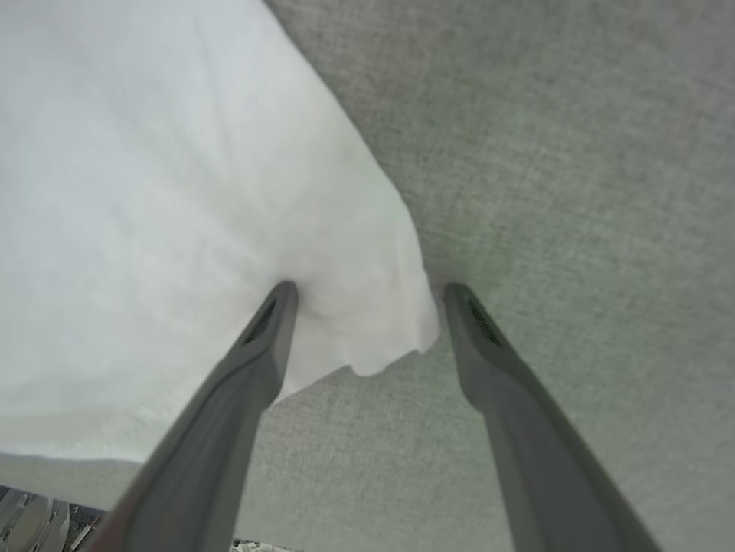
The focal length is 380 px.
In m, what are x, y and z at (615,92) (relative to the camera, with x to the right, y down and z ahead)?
(0.055, -0.041, 0.081)

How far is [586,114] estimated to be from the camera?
8.3 cm

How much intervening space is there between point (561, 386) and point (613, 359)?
0.017 m

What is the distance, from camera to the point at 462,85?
7.8cm

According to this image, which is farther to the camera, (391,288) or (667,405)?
(667,405)

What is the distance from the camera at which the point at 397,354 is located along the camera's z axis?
0.114 metres

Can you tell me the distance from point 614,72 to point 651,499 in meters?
0.160

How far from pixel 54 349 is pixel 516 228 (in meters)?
0.138

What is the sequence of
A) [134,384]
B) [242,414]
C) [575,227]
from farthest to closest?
1. [134,384]
2. [575,227]
3. [242,414]

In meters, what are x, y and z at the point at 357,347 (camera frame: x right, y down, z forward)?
(-0.003, 0.022, 0.113)

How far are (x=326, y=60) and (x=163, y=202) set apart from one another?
52mm

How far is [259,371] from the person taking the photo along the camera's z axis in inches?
3.14

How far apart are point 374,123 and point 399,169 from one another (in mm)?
11

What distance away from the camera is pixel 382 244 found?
0.308ft

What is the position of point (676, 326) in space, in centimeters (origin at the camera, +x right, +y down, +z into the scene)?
(9.2, 1.5, 10.9)

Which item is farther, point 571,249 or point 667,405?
point 667,405

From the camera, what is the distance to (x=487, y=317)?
0.090 m

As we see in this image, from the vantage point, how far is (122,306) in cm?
10.5

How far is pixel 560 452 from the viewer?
6.0 centimetres

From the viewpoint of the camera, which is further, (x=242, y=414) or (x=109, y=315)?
(x=109, y=315)

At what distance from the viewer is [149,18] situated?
72mm

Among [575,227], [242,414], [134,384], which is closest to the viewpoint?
[242,414]

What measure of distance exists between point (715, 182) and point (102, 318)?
170 millimetres
